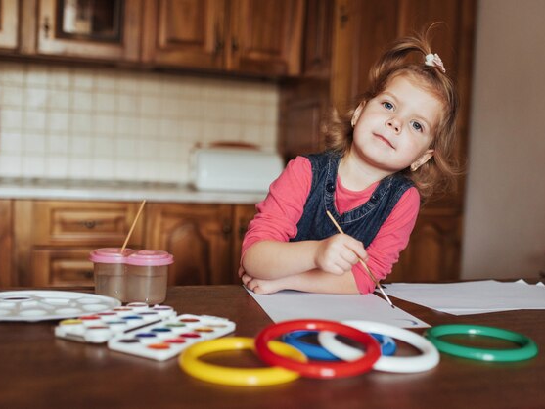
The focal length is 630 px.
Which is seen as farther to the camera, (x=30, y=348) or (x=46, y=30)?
(x=46, y=30)

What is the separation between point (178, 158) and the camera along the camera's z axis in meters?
3.08

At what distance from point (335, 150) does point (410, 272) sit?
4.92 feet

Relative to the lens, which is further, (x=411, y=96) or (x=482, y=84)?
(x=482, y=84)

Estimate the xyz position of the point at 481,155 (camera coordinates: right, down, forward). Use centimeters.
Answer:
(89, -21, 272)

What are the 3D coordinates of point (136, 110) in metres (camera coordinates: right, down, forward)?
(-0.65, -0.45, 3.00)

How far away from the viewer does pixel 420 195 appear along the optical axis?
1.43 m

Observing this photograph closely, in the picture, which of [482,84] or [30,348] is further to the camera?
[482,84]

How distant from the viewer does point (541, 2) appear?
236 centimetres

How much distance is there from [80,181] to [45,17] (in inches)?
29.3

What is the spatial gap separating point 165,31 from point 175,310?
2072mm

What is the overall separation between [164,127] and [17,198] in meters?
0.87

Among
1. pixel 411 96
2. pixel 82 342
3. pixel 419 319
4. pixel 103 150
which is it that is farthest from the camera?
pixel 103 150

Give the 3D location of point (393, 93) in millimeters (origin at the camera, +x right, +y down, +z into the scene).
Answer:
(236, -216, 1238)

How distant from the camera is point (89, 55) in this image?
2.65 metres

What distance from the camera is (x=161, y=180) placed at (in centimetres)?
305

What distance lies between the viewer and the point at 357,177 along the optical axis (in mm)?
1343

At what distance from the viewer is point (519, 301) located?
1.09 meters

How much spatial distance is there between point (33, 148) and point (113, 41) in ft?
2.07

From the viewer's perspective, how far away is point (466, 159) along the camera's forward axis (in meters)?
2.79

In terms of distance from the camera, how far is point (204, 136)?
10.2 feet

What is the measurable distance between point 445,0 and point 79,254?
1877 millimetres

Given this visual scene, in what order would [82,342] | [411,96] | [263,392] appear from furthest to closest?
[411,96] > [82,342] > [263,392]
